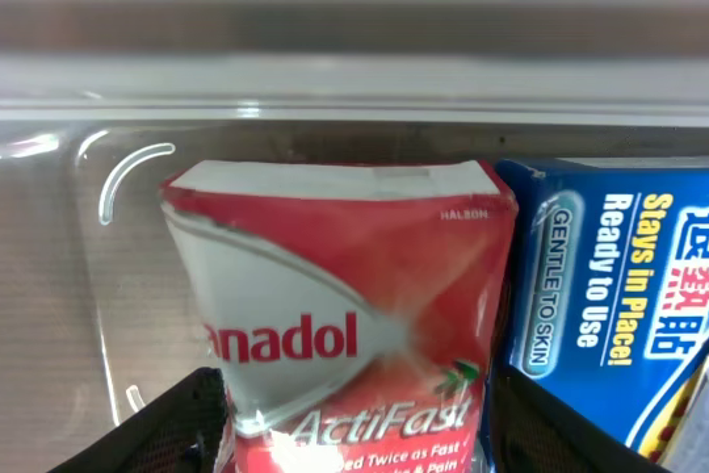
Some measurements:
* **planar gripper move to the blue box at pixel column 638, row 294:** 66 millimeters to the right and 19 millimeters up.
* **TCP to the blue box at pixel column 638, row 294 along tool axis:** 8 millimeters.
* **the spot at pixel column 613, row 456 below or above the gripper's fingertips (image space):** Below.
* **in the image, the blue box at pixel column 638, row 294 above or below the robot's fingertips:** Above.
